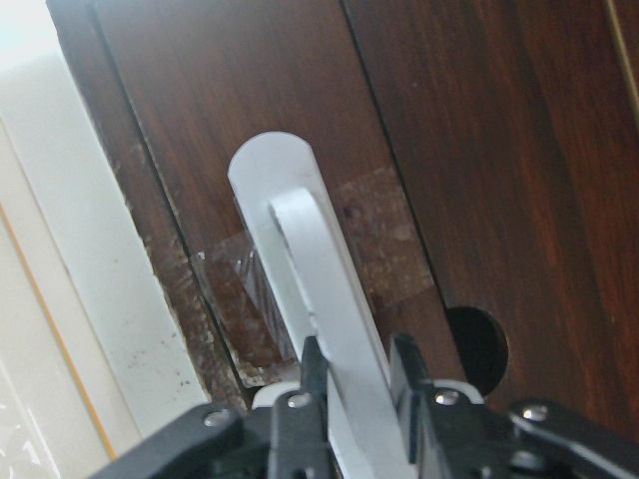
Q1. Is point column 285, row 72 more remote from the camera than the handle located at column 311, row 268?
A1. Yes

